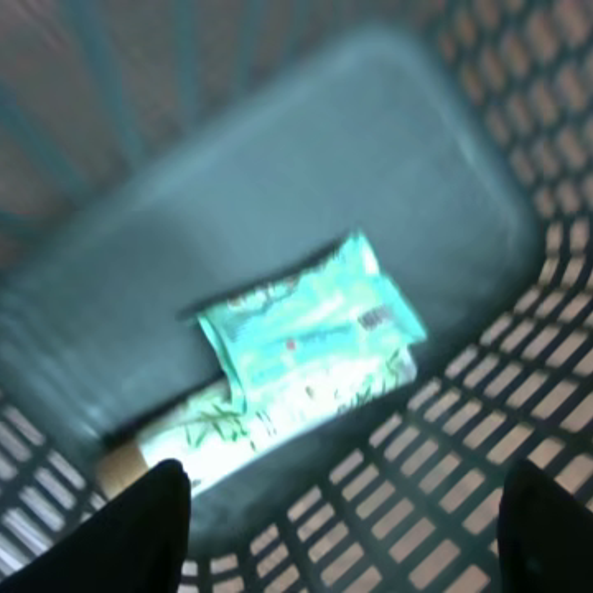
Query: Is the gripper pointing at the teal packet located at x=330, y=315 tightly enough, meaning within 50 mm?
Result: no
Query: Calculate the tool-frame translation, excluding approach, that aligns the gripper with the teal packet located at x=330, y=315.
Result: Left 0.003 m / down 0.093 m.
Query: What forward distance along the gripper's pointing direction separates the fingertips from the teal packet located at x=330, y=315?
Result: Roughly 0.241 m.
